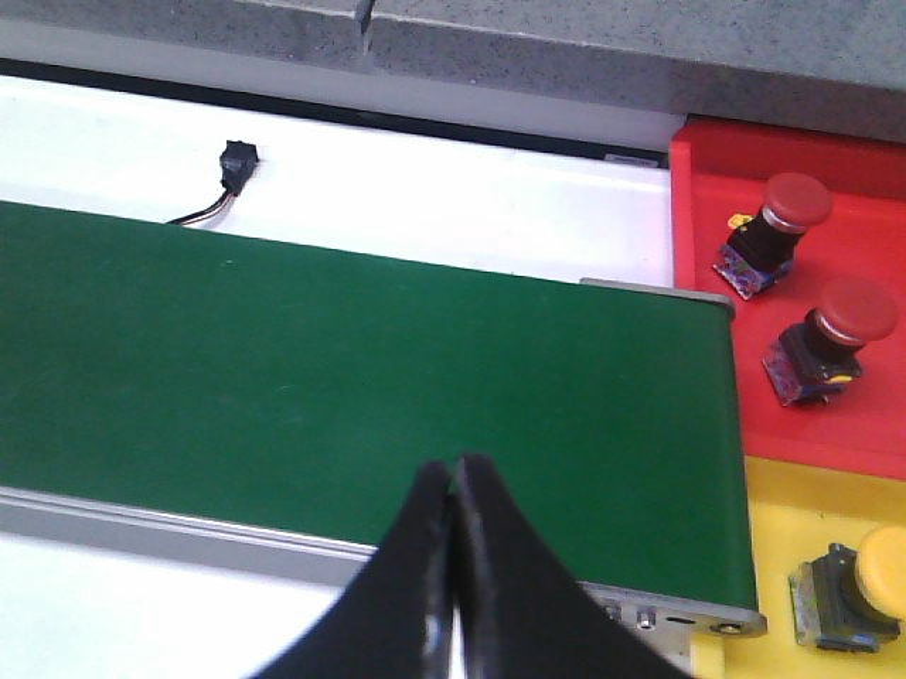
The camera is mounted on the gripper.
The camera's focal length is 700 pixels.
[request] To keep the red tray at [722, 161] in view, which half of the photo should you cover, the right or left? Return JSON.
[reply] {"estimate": "left"}
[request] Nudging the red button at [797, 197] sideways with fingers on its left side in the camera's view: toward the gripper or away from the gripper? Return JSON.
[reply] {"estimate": "away from the gripper"}
